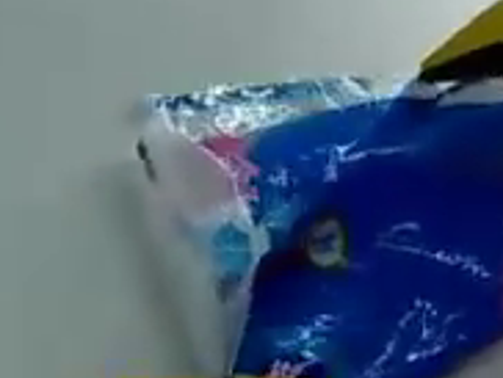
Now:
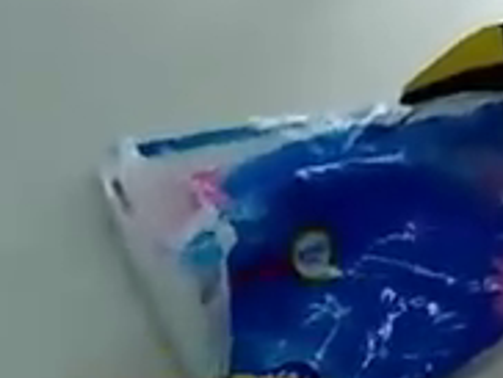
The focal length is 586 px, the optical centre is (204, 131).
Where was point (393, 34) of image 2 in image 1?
out of view
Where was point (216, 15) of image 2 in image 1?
out of view
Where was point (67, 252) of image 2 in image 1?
[126, 207]
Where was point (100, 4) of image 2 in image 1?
out of view
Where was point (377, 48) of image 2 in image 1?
out of view
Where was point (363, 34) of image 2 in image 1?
out of view
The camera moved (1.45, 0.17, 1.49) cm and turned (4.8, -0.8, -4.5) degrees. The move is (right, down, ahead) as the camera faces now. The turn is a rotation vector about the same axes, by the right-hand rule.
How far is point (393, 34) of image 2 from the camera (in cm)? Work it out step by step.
In image 1: out of view, so can't triangulate
Estimated depth: about 30.3 cm
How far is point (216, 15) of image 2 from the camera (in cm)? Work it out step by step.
In image 1: out of view, so can't triangulate
Estimated depth: about 26.0 cm
